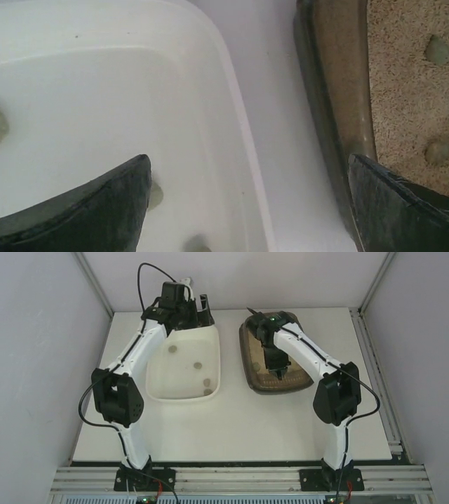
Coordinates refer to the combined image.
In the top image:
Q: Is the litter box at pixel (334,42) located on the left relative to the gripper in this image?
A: No.
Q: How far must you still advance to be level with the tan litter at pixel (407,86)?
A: The tan litter at pixel (407,86) is 22.6 cm ahead.
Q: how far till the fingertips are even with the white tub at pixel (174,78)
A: 16.7 cm or so.
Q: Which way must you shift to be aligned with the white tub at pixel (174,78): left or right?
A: Should be left.
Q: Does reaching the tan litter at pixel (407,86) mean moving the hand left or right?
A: Right, that's it.
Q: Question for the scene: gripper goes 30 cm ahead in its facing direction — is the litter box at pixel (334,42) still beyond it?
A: No.
